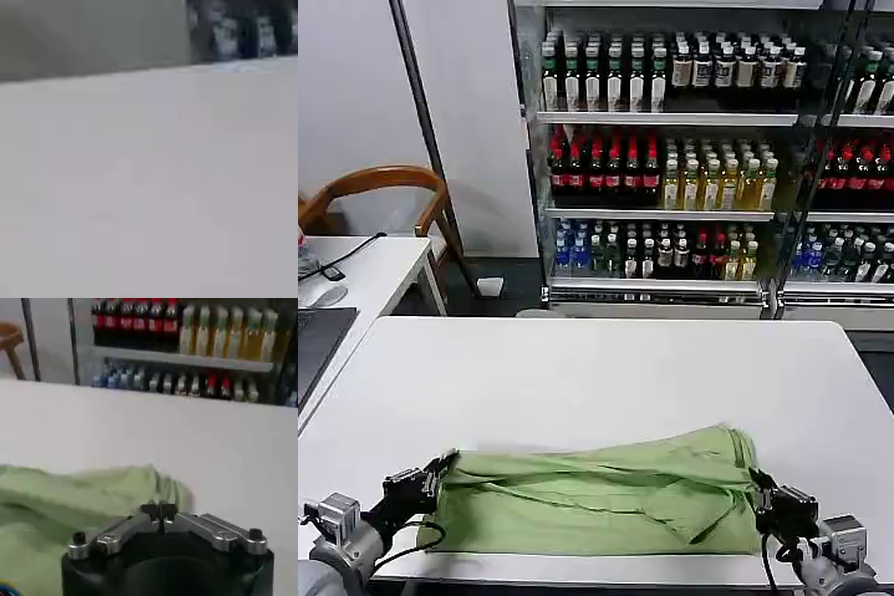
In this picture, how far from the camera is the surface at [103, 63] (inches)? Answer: 77.3
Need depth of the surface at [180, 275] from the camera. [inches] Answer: 13.0
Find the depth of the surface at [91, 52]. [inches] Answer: 76.7
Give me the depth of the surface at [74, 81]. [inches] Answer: 23.4
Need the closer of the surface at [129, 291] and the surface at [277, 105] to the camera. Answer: surface at [129, 291]
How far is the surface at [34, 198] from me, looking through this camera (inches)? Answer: 16.7
